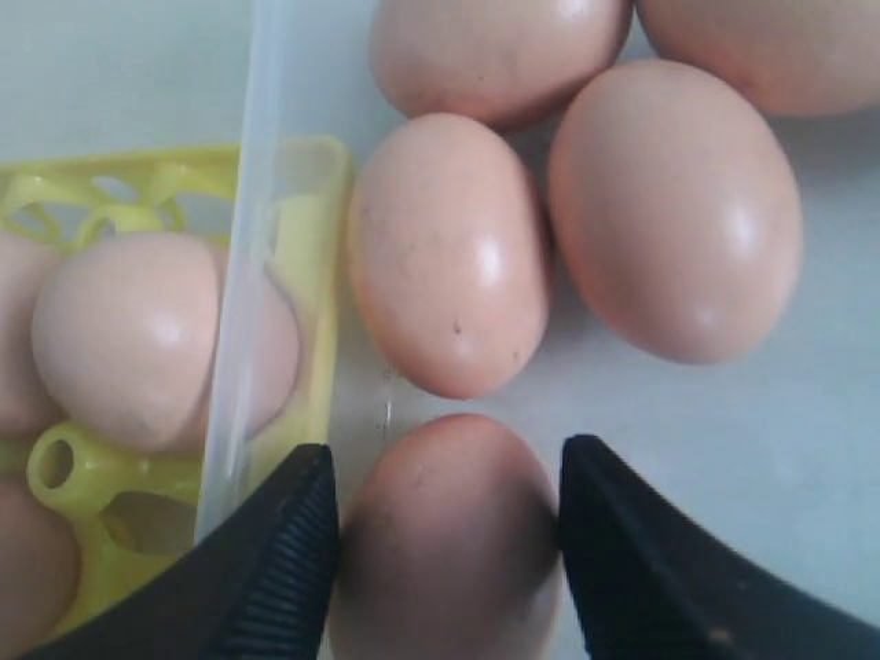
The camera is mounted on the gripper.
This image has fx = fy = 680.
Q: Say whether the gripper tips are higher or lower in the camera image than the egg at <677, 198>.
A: lower
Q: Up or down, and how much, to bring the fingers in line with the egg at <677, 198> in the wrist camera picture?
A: up by 5.1 centimetres
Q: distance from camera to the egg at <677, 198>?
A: around 11.0 centimetres
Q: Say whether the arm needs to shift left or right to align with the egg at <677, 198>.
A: right
